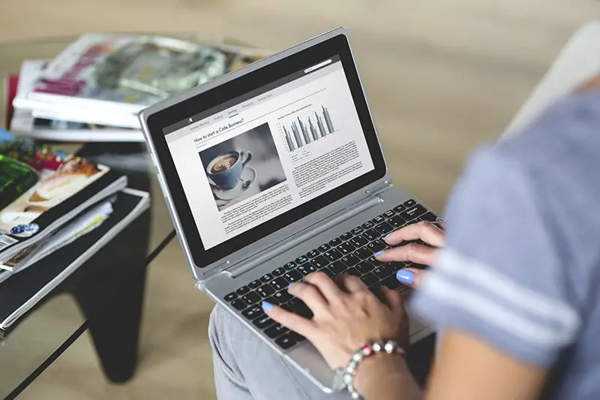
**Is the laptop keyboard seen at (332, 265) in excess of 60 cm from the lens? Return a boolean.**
true

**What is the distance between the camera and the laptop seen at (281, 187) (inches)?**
approx. 43.2 in

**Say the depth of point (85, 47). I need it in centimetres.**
approx. 142.0 cm

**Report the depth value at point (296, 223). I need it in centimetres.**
approx. 110.6 cm

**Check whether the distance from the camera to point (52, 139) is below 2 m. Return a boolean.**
true

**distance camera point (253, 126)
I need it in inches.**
approx. 42.5 in

